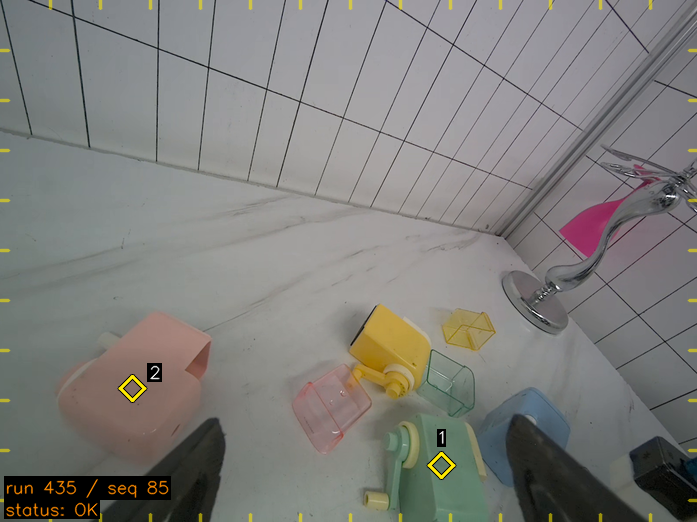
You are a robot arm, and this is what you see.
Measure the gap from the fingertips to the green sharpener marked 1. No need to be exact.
19 centimeters
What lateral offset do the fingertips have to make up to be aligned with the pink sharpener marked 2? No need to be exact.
Left 14 centimeters
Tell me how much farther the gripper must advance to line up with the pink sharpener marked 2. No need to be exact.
7 centimeters
